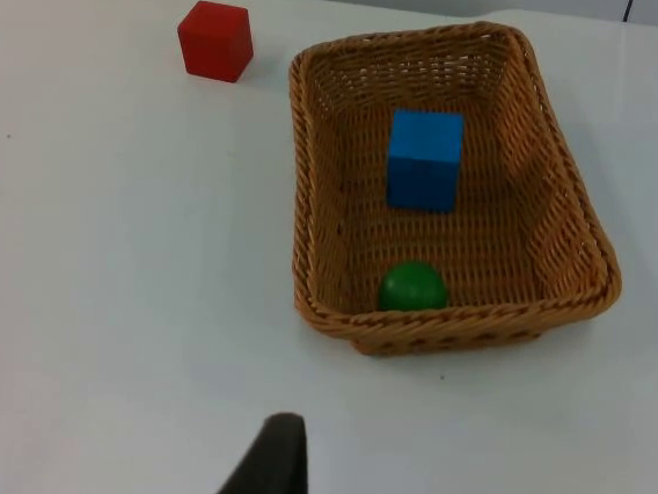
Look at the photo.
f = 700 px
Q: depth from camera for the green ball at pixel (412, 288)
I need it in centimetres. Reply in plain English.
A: Estimated at 43.2 cm.
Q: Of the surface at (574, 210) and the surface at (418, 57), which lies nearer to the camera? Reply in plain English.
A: Looks like the surface at (574, 210).
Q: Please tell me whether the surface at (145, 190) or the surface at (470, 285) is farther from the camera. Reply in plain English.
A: Looks like the surface at (145, 190).
